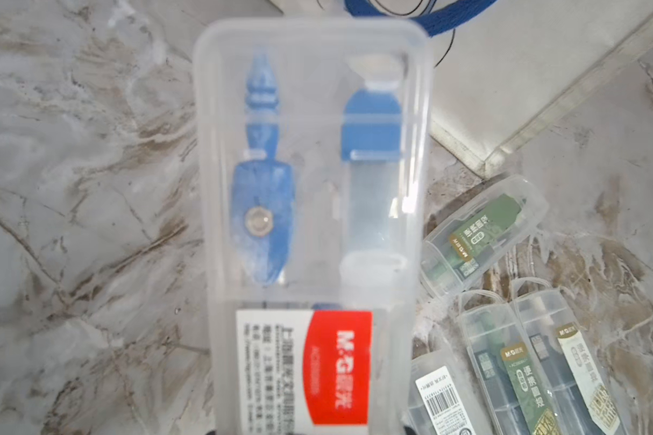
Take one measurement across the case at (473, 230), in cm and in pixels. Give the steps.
Actual size: about 4.7 cm
Edges: (456, 211), (498, 258)
Size in the image = sqrt((498 - 456)^2 + (258 - 211)^2) = 63 px
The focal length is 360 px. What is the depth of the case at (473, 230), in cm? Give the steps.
Depth = focal length * actual size / size in the image = 360 * 4.7 / 63 = 26.9 cm
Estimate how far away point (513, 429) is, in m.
0.24
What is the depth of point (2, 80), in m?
0.24
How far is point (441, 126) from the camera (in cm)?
31.0
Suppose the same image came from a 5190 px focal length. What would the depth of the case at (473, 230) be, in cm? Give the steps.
Depth = focal length * actual size / size in the image = 5190 * 4.7 / 63 = 387.2 cm
